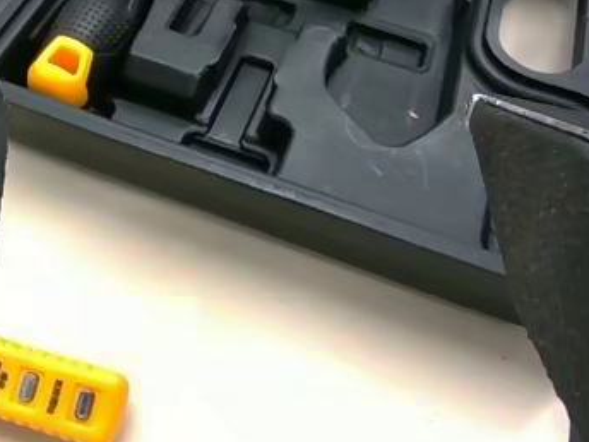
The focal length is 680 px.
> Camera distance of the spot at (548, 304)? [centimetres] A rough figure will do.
Close to 9 cm.
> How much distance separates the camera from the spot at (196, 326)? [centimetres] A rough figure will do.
I'd estimate 20 cm.
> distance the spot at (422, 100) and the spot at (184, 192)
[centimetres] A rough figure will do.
The distance is about 9 cm.
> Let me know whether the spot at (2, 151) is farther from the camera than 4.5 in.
No.
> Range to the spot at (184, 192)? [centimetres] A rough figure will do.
Depth: 20 cm.
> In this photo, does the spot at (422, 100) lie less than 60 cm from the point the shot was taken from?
Yes.
